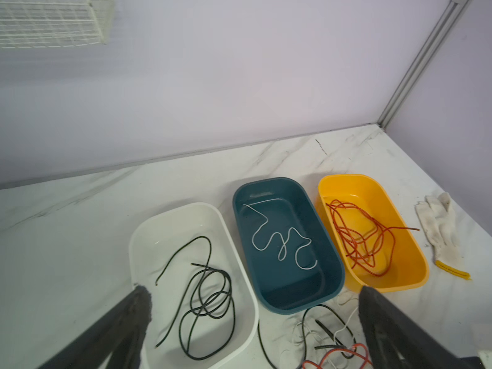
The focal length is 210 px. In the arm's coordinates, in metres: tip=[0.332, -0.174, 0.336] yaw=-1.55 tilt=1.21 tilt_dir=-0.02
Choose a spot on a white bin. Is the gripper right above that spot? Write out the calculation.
White bin: at (171, 249)
Where the gripper would land: (236, 356)
Offset right in the image ≈ -0.137 m
Offset up in the image ≈ 0.163 m
Image right, in the arm's axes = (cos(yaw), sin(yaw)) = (cos(-1.55), sin(-1.55)) = (0.021, -1.000)
Image up, in the arm's axes = (-sin(yaw), cos(yaw)) = (1.000, 0.021)
Move = offset right · image right + offset up · image up = -0.137 · (0.021, -1.000) + 0.163 · (1.000, 0.021) = (0.160, 0.140) m
Goal = tip + move = (0.332, -0.174) + (0.160, 0.140) = (0.492, -0.034) m
Length of the move = √(0.160² + 0.140²) = 0.213 m
Lined up (within 0.02 m)? 0.213 ≥ 0.02, so no
